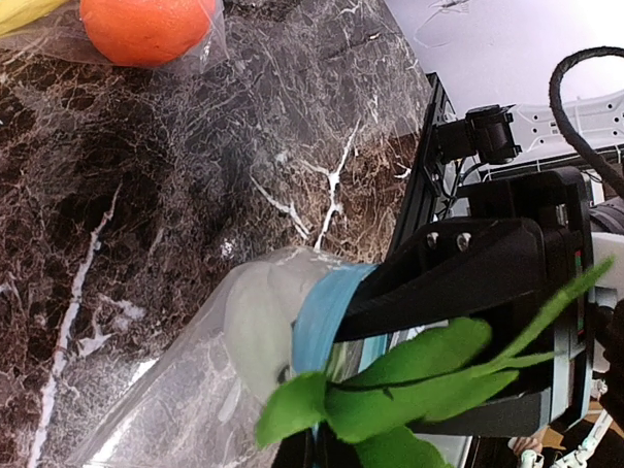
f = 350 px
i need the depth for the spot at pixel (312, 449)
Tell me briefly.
From the lens, the spot at pixel (312, 449) is about 7.0 cm away.
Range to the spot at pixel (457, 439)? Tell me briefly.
The depth of the spot at pixel (457, 439) is 52.4 cm.
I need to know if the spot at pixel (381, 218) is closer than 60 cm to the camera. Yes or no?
Yes.
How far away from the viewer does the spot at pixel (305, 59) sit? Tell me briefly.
Relative to the camera, the spot at pixel (305, 59) sits at a depth of 31.6 cm.
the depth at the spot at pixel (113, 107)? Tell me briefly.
From the lens, the spot at pixel (113, 107) is about 17.1 cm away.
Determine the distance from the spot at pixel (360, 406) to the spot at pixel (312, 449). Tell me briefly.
Between the spot at pixel (360, 406) and the spot at pixel (312, 449), the distance is 2.1 cm.
